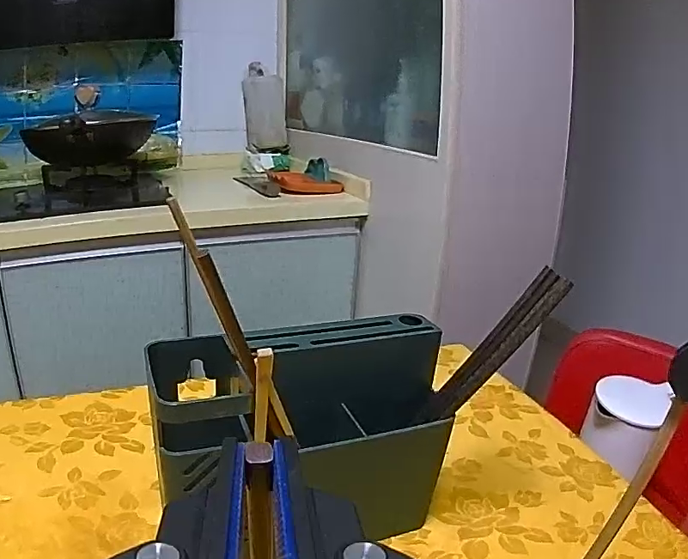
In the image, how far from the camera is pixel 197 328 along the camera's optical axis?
3.421ft

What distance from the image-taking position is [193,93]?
1406mm

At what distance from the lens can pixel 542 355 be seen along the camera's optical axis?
2.19 meters

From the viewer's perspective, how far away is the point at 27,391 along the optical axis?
2.976 feet

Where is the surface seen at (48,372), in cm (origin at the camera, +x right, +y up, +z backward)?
(-58.0, -17.8, -91.7)

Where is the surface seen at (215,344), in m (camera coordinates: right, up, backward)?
(-0.087, -0.044, -0.352)

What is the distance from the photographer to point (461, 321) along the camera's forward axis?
992 millimetres

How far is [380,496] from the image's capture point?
1.195 feet

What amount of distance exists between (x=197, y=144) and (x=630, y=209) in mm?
1685

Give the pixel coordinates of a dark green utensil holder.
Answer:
(322, 435)

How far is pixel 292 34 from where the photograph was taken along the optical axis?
55.62 inches

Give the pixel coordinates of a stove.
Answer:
(13, 195)

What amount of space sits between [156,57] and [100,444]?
1.20 m

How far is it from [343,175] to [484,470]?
2.704 ft

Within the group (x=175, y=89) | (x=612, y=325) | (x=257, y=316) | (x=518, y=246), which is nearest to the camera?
(x=518, y=246)

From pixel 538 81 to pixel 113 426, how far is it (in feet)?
2.95

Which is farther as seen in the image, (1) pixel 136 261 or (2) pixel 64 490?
(1) pixel 136 261

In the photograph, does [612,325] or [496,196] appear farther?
[612,325]

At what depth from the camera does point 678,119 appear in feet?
5.47
